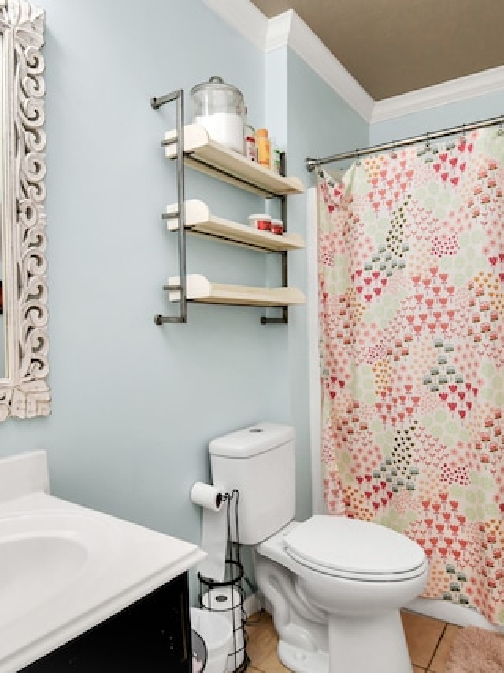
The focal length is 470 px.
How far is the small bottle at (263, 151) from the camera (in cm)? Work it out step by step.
Edge pixels: (262, 128), (266, 167)
Physical size ≈ 14.5 cm
Apparent size = √((266 − 262)² + (167 − 128)²) = 39 px
Distance from the camera = focal length × physical size ÷ apparent size = 470 × 14.5 ÷ 39 = 174.7 cm
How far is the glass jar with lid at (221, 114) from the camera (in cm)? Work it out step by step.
Edge pixels: (215, 75), (225, 147)
Physical size ≈ 24.4 cm
Apparent size = √((225 − 215)² + (147 − 75)²) = 73 px
Distance from the camera = focal length × physical size ÷ apparent size = 470 × 24.4 ÷ 73 = 157.1 cm
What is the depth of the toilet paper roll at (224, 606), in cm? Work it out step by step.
Edge pixels: (201, 608), (244, 608)
Physical size ≈ 14.6 cm
Apparent size = 244 − 201 = 43 px
Distance from the camera = focal length × physical size ÷ apparent size = 470 × 14.6 ÷ 43 = 159.6 cm
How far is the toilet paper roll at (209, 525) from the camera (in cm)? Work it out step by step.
Edge pixels: (205, 483), (217, 582)
Physical size ≈ 34.6 cm
Apparent size = √((217 − 205)² + (582 − 483)²) = 100 px
Distance from the camera = focal length × physical size ÷ apparent size = 470 × 34.6 ÷ 100 = 162.6 cm
